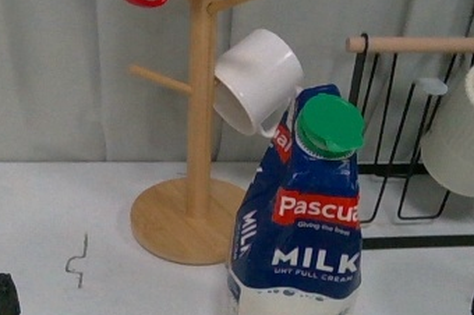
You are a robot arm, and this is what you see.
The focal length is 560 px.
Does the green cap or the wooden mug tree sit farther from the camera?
The wooden mug tree.
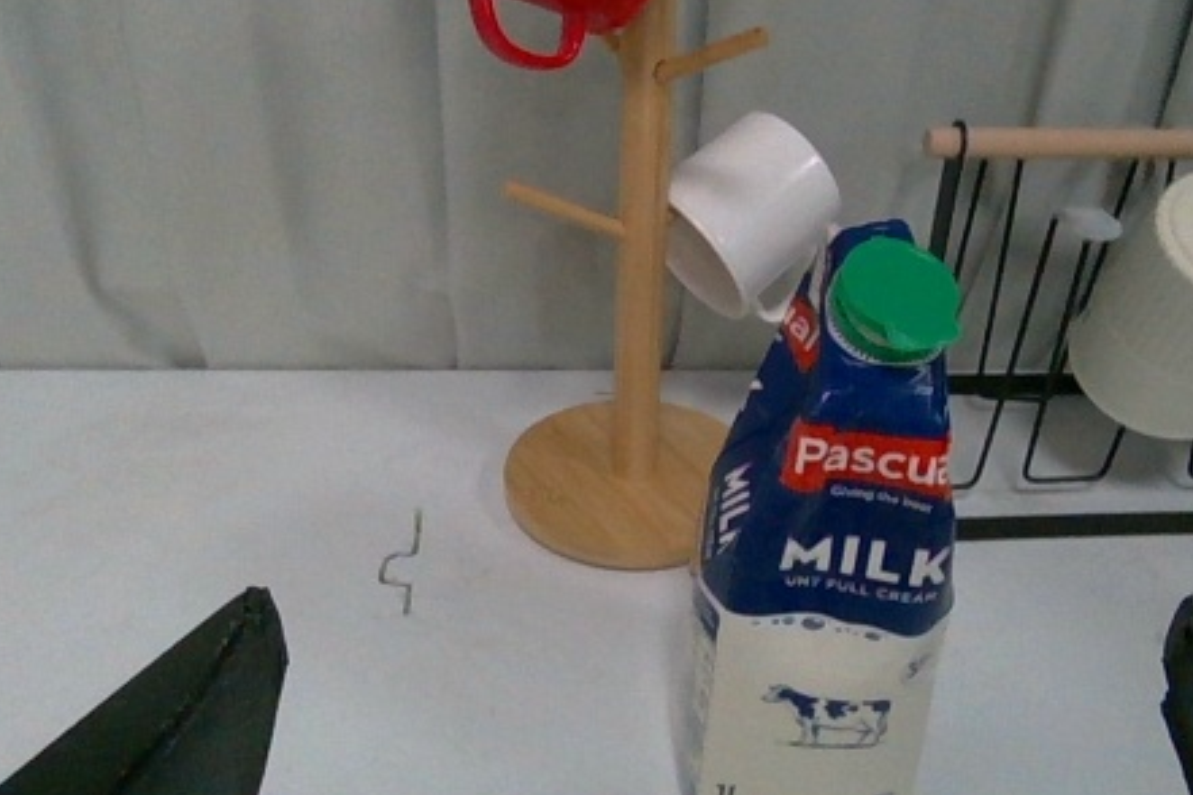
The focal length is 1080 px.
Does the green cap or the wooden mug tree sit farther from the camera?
The wooden mug tree.
